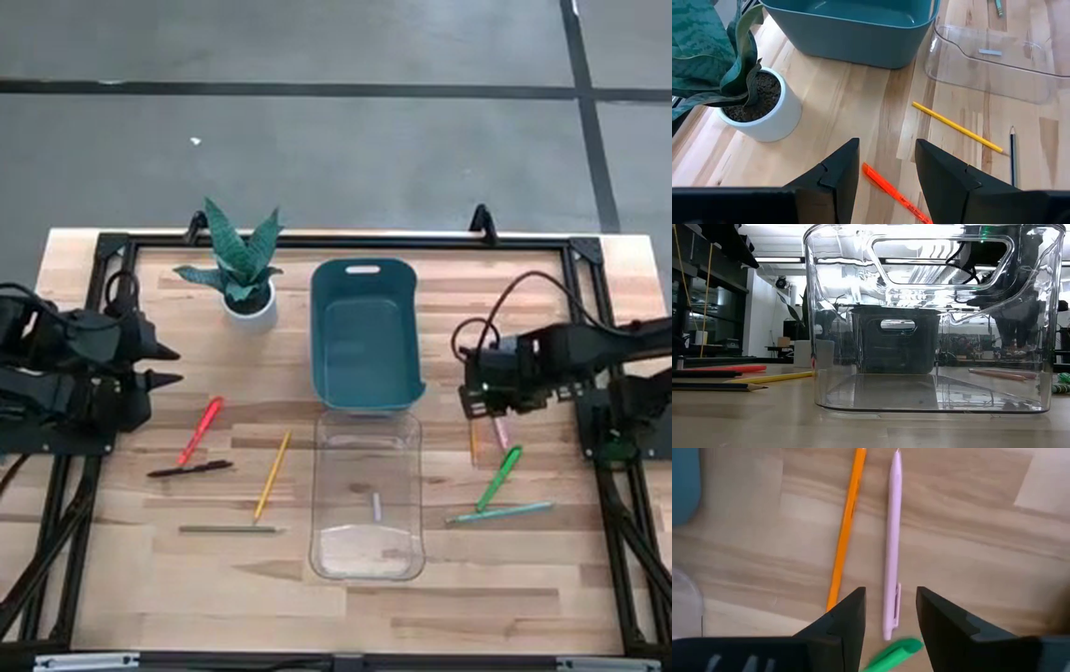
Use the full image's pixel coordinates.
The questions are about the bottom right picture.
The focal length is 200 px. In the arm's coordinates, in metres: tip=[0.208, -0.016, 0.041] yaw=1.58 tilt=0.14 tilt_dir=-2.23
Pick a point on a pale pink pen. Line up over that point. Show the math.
Pale pink pen: at (893, 541)
Going straight down, the gripper lands at: (895, 565)
Error right in the picture ≈ -0.003 m
Error up in the picture ≈ 0.019 m
Picture right, in the arm's axes = (cos(yaw), sin(yaw)) = (cos(1.58), sin(1.58)) = (-0.009, 1.000)
Picture up, in the arm's axes = (-sin(yaw), cos(yaw)) = (-1.000, -0.009)
Move = error right * picture right + error up * picture up = -0.003 * (-0.009, 1.000) + 0.019 * (-1.000, -0.009) = (-0.019, -0.003) m
New position = tip + move = (0.208, -0.016) + (-0.019, -0.003) = (0.189, -0.019) m
Distance to move = sqrt((-0.019)^2 + (-0.003)^2) = 0.019 m
Lined up to begin with (within 0.02 m)? 0.019 < 0.02, so yes
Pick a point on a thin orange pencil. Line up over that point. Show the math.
Thin orange pencil: at (846, 522)
Going straight down, the gripper lands at: (895, 565)
Error right in the picture ≈ -0.039 m
Error up in the picture ≈ 0.033 m
Picture right, in the arm's axes = (cos(yaw), sin(yaw)) = (cos(1.58), sin(1.58)) = (-0.009, 1.000)
Picture up, in the arm's axes = (-sin(yaw), cos(yaw)) = (-1.000, -0.009)
Move = error right * picture right + error up * picture up = -0.039 * (-0.009, 1.000) + 0.033 * (-1.000, -0.009) = (-0.033, -0.039) m
New position = tip + move = (0.208, -0.016) + (-0.033, -0.039) = (0.175, -0.055) m
Distance to move = sqrt((-0.033)^2 + (-0.039)^2) = 0.051 m
Lined up to begin with (within 0.02 m)? 0.051 >= 0.02, so no
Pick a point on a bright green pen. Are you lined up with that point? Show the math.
Bright green pen: at (896, 650)
Going straight down, the gripper lands at: (895, 565)
Error right in the picture ≈ 0.003 m
Error up in the picture ≈ -0.077 m
Picture right, in the arm's axes = (cos(yaw), sin(yaw)) = (cos(1.58), sin(1.58)) = (-0.009, 1.000)
Picture up, in the arm's axes = (-sin(yaw), cos(yaw)) = (-1.000, -0.009)
Move = error right * picture right + error up * picture up = 0.003 * (-0.009, 1.000) + (-0.077) * (-1.000, -0.009) = (0.077, 0.004) m
New position = tip + move = (0.208, -0.016) + (0.077, 0.004) = (0.285, -0.012) m
Distance to move = sqrt(0.077^2 + 0.004^2) = 0.077 m
Lined up (within 0.02 m)? 0.077 >= 0.02, so no
